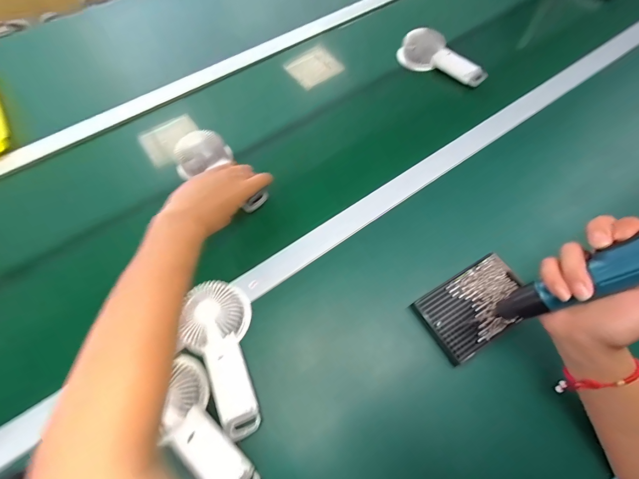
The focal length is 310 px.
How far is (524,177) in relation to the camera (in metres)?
0.855

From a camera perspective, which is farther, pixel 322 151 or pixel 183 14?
pixel 183 14

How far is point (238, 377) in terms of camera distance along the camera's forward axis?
0.356 metres

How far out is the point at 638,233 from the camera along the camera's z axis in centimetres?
25.5

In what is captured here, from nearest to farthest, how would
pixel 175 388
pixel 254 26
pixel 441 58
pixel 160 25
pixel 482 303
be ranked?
pixel 175 388 < pixel 482 303 < pixel 441 58 < pixel 160 25 < pixel 254 26

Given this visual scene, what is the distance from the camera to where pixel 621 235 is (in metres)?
0.262

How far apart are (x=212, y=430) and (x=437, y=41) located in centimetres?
75.6

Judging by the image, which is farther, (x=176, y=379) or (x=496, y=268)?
(x=496, y=268)

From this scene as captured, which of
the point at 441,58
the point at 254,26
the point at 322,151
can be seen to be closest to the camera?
the point at 441,58

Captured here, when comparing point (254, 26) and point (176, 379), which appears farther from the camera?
point (254, 26)

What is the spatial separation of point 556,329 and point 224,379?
353 millimetres

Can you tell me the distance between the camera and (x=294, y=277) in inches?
41.27

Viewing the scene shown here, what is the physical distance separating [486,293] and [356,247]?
568mm

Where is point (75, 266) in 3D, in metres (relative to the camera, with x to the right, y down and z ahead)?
(-0.444, 0.050, 0.559)

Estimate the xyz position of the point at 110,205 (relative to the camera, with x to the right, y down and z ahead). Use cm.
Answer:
(-43.5, -7.1, 63.8)

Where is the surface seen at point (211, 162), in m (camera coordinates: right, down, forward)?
(-0.180, -0.129, 0.513)

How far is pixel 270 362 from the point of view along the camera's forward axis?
1.002 metres

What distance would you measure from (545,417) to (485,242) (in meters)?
0.774

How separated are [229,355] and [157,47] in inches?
66.93

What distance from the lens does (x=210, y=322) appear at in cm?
37.0

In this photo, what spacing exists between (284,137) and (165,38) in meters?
1.050

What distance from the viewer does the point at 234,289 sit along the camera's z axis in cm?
41.3

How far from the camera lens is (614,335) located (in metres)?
0.265
